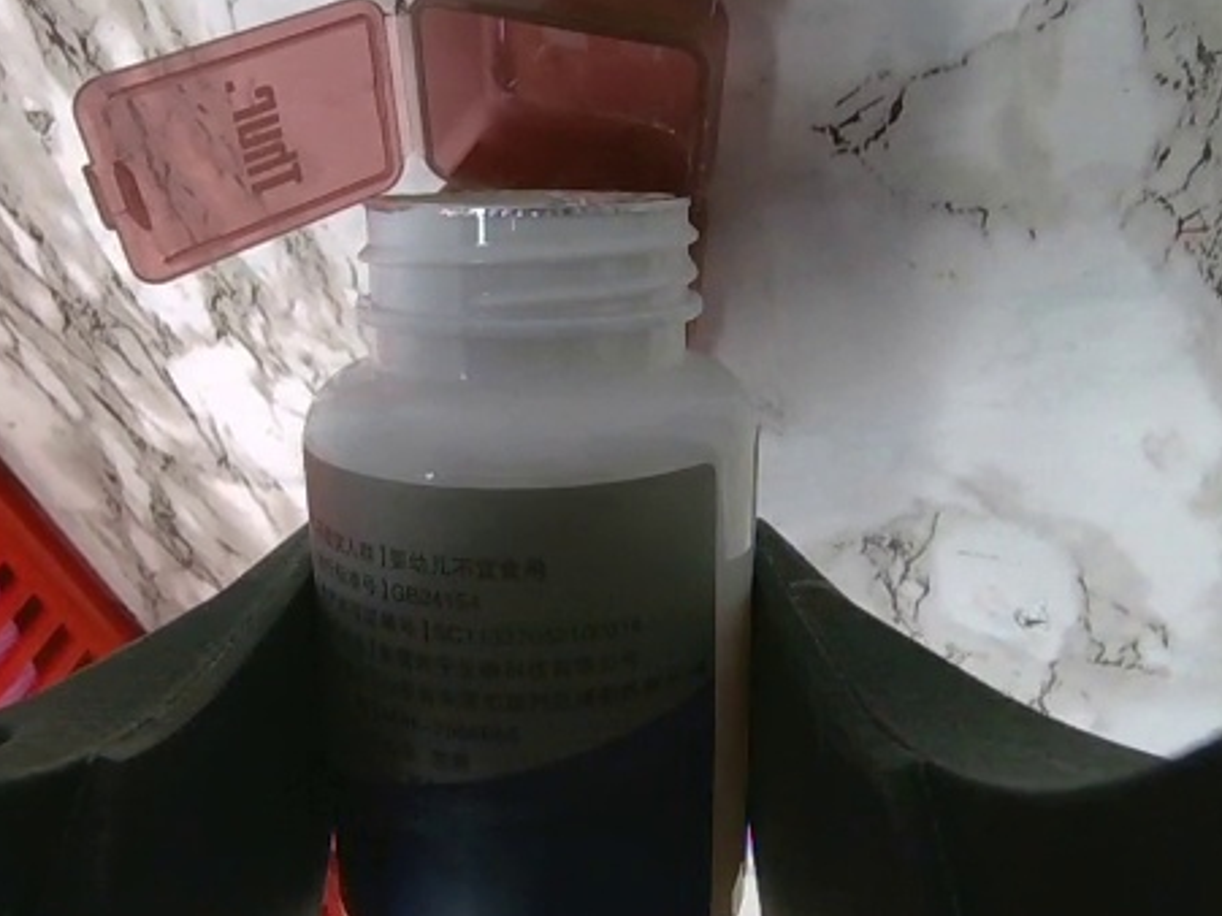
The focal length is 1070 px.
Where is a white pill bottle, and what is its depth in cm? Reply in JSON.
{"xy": [529, 475], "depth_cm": 9.7}
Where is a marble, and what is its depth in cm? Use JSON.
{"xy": [1085, 245], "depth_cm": 14.4}
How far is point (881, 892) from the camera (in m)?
0.060
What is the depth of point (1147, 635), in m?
0.192
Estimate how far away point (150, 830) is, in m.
0.069
